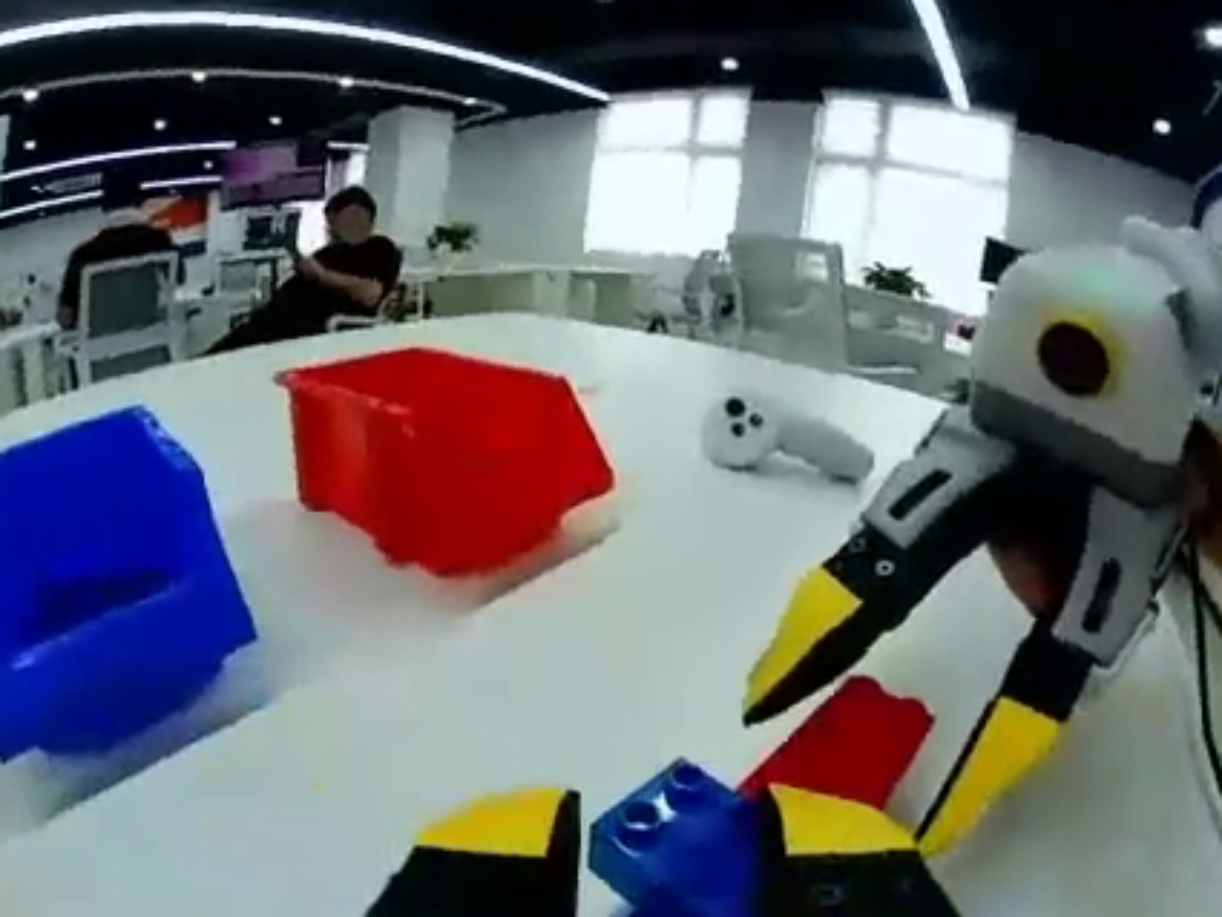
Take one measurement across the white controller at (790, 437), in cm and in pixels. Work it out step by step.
Actual span ≈ 12.2 cm
Edge pixels: (702, 427), (859, 445)
Apparent span = √((859 − 702)² + (445 − 427)²) = 158 px
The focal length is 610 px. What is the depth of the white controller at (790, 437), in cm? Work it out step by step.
Depth = focal length × actual span / apparent span = 610 × 12.2 / 158 = 47.1 cm
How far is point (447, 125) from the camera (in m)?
5.000
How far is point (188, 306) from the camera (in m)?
1.967
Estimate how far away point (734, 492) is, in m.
0.410
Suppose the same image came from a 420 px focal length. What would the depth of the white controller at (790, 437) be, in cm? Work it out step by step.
Depth = focal length × actual span / apparent span = 420 × 12.2 / 158 = 32.4 cm
